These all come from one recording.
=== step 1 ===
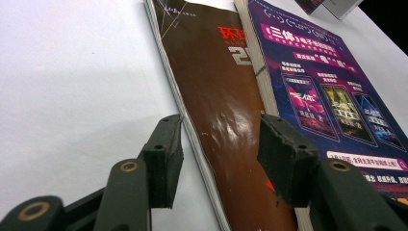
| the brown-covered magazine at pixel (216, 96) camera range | 6.2 in |
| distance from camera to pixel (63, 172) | 3.9 in |
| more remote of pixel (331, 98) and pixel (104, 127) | pixel (331, 98) |
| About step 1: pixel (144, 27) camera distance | 6.9 in |
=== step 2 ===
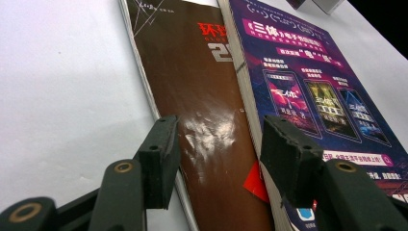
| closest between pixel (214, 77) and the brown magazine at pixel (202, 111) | the brown magazine at pixel (202, 111) |
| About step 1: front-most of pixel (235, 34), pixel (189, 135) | pixel (189, 135) |
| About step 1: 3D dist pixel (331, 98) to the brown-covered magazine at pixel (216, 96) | 4.8 in |
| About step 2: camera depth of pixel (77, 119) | 4.6 in |
